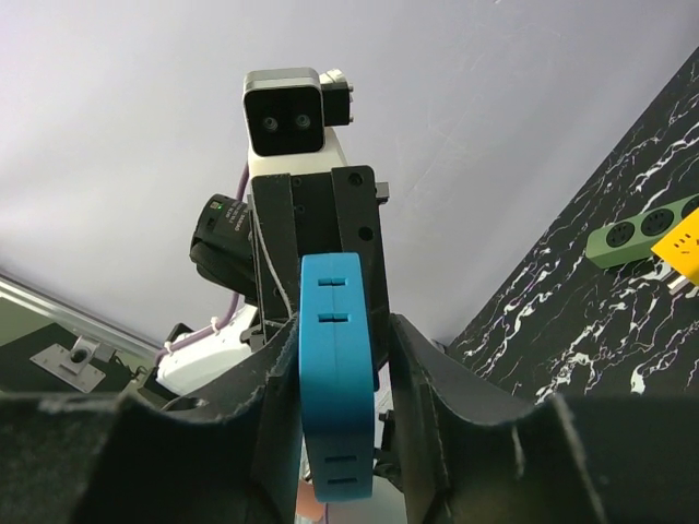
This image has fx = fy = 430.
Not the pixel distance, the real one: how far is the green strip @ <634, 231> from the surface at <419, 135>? 349 mm
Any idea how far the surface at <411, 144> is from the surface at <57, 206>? 614 mm
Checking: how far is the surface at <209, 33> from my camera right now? 634 mm
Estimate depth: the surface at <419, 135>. 709 mm
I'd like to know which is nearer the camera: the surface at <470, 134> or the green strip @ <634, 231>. the green strip @ <634, 231>
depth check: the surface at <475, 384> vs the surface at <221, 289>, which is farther the surface at <221, 289>
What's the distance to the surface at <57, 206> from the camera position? 727 mm
